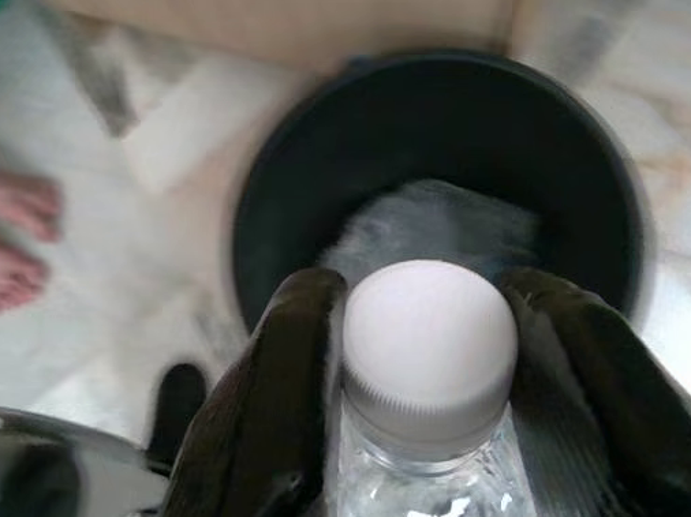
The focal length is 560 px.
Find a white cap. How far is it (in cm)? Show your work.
Pixel: (429, 332)
Edge pixels: (430, 261), (430, 457)
Apparent size = 457 - 261 = 196 px
Actual size ≈ 3.2 cm
Distance from the camera = focal length · actual size / apparent size = 560 · 3.2 / 196 = 9.1 cm
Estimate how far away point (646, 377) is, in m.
0.064
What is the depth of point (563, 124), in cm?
42.2
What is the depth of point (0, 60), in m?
0.862
